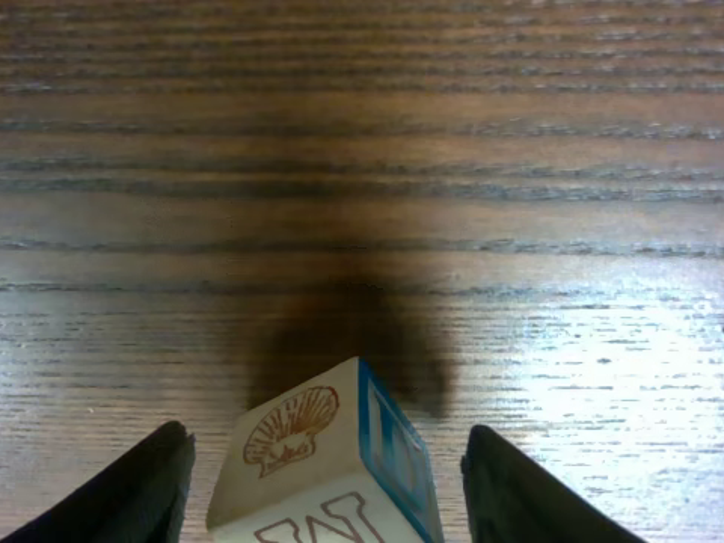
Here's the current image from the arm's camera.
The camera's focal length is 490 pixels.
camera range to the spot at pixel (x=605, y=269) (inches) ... 3.7
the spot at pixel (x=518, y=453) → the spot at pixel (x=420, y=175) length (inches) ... 1.9
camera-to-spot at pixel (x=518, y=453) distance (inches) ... 3.2
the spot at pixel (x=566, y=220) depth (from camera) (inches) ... 3.6
